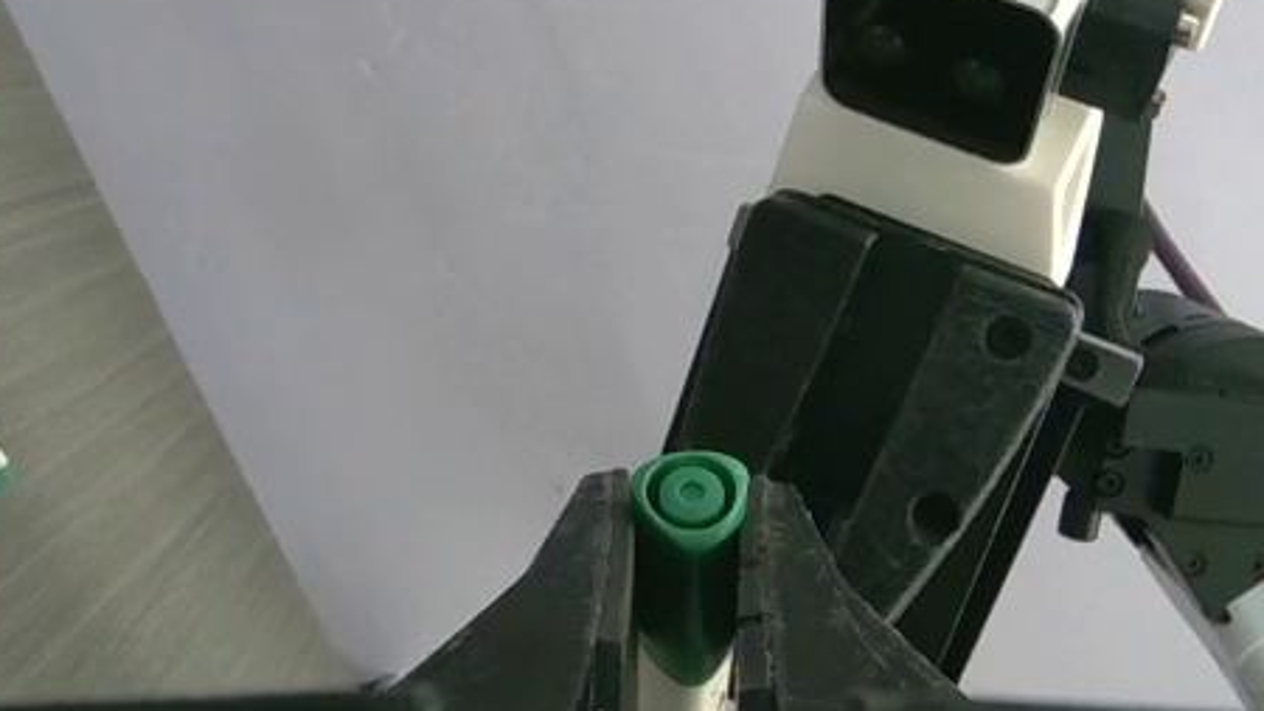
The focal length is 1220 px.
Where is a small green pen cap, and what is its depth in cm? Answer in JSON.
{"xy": [689, 496], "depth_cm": 13.0}
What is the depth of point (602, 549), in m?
0.117
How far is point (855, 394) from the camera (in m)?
0.212
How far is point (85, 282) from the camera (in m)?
0.509
